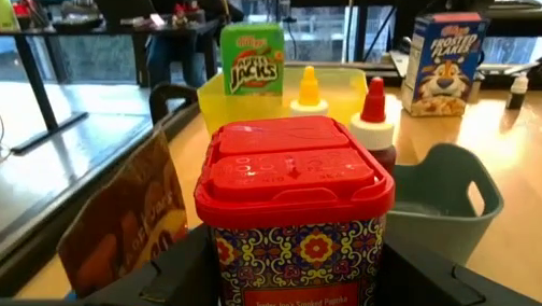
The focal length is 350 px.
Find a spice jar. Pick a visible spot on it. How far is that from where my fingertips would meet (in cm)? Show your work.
Where the fingertips would meet: pixel (289, 233), depth ~ 11.0 cm
Spice jar: pixel (294, 244), depth ~ 7.8 cm
Ahead = object depth - fingertip depth = 7.8 - 11.0 = -3.2 cm
Right of the fingertips ~ -0.2 cm
Down from the fingertips ~ -0.3 cm
Straight-line distance = sqrt(ahead**2 + right**2 + down**2) = sqrt((-3.2)**2 + (-0.2)**2 + (-0.3)**2) = 3.2 cm
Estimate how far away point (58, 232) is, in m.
0.273
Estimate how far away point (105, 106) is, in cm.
328.1
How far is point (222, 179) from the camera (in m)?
0.081
